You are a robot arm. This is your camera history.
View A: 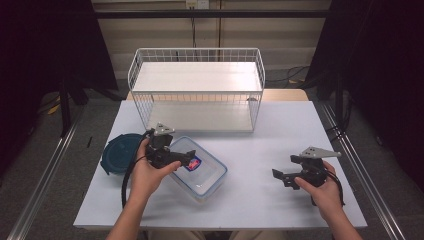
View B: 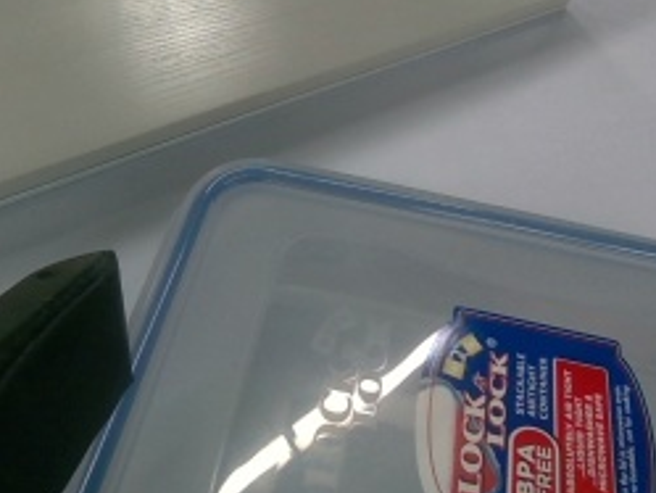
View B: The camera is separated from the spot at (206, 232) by 23 centimeters.
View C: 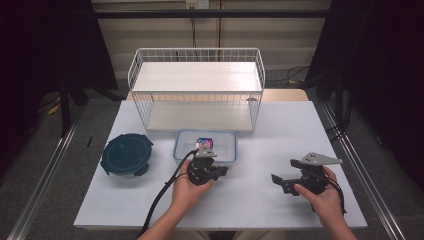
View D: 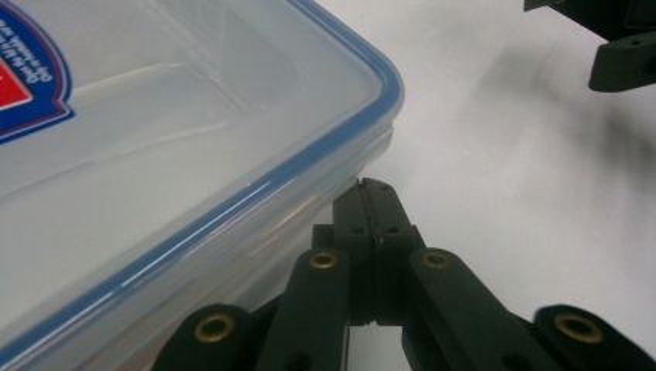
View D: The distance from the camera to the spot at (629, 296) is 17 centimeters.
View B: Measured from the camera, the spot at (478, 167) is 26 centimeters away.
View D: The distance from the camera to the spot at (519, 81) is 25 centimeters.
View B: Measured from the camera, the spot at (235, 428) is 19 centimeters away.
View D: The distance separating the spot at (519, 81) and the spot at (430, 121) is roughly 10 centimeters.
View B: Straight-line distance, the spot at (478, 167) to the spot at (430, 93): 5 centimeters.
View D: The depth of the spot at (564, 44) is 30 centimeters.
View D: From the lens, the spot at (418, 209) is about 17 centimeters away.
